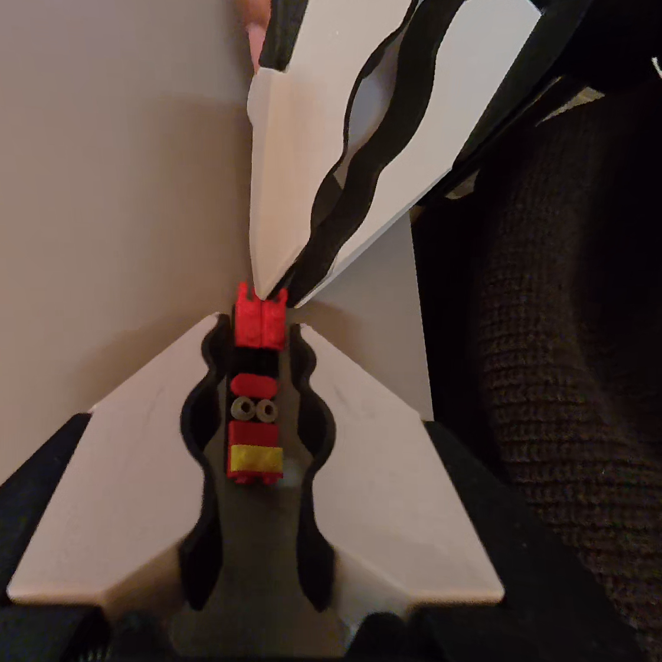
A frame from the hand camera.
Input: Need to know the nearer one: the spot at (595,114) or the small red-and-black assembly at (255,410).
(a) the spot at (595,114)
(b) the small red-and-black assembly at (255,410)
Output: b
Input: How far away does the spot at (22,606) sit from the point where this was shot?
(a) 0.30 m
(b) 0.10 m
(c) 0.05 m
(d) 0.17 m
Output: c
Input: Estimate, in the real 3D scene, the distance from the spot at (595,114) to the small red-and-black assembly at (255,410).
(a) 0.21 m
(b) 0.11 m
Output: a
